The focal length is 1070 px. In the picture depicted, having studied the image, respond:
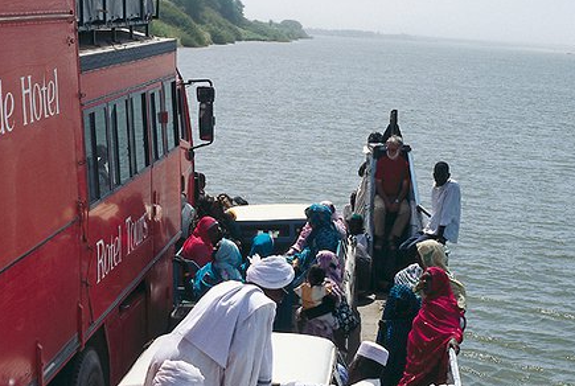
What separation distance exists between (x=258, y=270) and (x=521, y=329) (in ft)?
31.5

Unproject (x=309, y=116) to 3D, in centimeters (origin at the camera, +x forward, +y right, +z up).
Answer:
(5215, 108, 369)

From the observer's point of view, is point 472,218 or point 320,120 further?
point 320,120

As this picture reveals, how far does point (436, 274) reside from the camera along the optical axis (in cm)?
740

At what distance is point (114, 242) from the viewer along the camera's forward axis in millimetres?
7961

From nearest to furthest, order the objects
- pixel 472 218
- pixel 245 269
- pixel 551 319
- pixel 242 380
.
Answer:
1. pixel 242 380
2. pixel 245 269
3. pixel 551 319
4. pixel 472 218

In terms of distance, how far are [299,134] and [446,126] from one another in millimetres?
11277

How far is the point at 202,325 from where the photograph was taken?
17.8 ft

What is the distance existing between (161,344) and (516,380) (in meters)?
9.13

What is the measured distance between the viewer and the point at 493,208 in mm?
27195

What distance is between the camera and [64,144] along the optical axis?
6.60 metres

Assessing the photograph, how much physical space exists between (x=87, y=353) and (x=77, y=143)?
1469 millimetres

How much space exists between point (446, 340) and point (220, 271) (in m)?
2.60

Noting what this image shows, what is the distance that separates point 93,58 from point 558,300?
40.7ft

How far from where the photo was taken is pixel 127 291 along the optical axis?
27.8 ft

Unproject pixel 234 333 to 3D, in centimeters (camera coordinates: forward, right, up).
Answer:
(550, -27, -72)

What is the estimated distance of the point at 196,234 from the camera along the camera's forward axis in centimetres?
1047

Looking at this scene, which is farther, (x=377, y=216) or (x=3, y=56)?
(x=377, y=216)

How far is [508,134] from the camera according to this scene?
48714mm

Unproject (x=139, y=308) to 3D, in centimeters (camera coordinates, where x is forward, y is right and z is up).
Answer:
(921, -128, -100)

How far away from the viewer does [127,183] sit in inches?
334

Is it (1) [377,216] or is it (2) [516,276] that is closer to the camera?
(1) [377,216]

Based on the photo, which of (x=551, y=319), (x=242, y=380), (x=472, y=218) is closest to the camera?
(x=242, y=380)
